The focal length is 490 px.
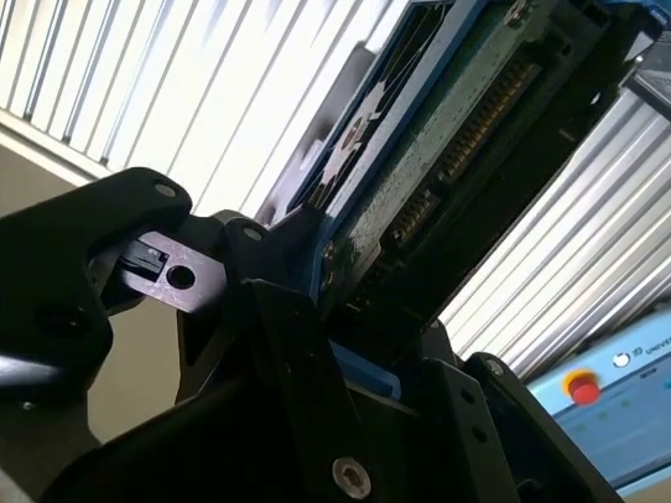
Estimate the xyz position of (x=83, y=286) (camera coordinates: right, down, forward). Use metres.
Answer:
(-0.040, 0.006, 0.076)

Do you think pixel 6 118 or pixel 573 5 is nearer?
pixel 573 5

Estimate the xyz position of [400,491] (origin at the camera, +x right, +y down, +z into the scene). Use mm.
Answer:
(10, 39, 78)

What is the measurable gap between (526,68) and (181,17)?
1.348 feet

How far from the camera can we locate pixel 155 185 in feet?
0.36

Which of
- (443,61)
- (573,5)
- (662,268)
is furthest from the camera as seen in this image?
(662,268)

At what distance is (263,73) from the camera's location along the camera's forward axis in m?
0.45

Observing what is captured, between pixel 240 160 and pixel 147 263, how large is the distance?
0.40 meters

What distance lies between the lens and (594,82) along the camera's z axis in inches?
3.91

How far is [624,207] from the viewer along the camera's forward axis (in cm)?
47.7

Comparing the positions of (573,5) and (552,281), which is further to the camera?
(552,281)

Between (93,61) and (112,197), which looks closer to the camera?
(112,197)

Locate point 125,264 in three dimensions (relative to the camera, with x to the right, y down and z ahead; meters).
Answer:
(-0.045, 0.003, 0.103)

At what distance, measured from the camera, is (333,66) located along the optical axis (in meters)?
0.44

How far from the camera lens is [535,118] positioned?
0.336 feet

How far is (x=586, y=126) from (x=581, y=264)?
1.483 feet

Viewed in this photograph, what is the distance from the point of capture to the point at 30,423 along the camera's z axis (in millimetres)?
63

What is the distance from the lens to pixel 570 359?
1.753ft

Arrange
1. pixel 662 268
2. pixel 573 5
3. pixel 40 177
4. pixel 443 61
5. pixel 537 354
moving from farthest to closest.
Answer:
pixel 40 177
pixel 537 354
pixel 662 268
pixel 443 61
pixel 573 5

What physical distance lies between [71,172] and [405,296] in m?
0.48

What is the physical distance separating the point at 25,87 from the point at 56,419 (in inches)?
20.11

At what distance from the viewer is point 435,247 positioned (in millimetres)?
112

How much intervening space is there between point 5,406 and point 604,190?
1.680 ft
